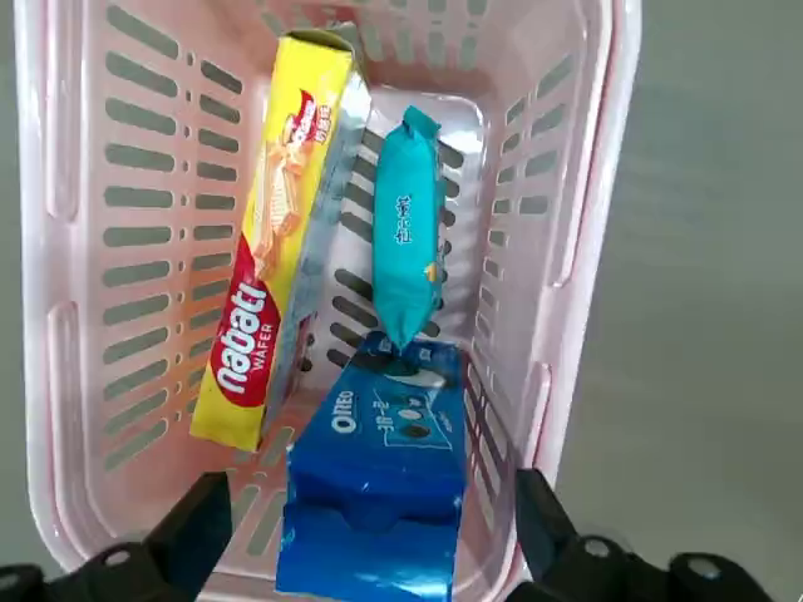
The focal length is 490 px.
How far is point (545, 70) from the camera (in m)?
0.200
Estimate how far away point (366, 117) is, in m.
0.296
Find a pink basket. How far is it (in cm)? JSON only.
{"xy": [74, 252], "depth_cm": 18.2}
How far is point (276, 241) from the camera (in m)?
0.219
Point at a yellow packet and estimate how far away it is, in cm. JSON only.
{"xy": [269, 309], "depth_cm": 22.7}
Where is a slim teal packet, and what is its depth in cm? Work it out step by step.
Location: (410, 245)
Opposite edges: (404, 348), (411, 107)
Apparent size = √((411 - 404)² + (348 - 107)²) = 241 px
Physical size ≈ 13.1 cm
Depth = focal length · physical size / apparent size = 490 · 13.1 / 241 = 26.6 cm
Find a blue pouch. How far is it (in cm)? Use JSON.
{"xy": [377, 503], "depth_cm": 15.6}
